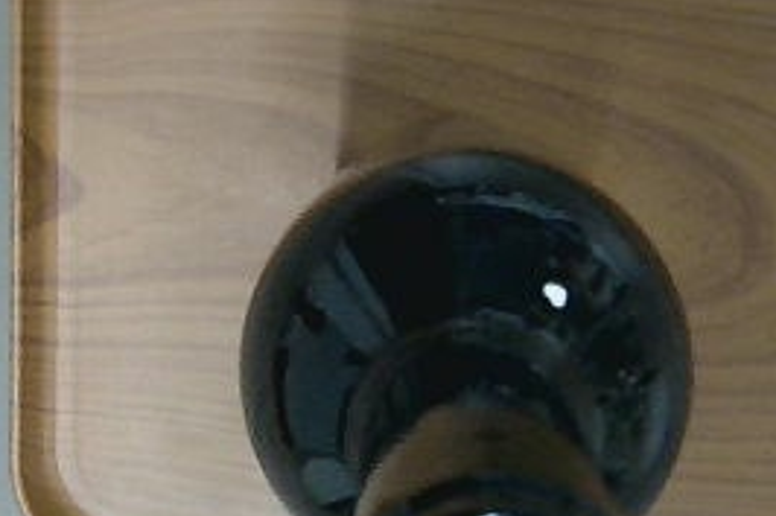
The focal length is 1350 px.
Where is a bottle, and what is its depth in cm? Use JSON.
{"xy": [465, 336], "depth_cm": 18.8}
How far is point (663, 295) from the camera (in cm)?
21.6
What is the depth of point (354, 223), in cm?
21.0
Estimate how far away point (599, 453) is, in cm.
19.6
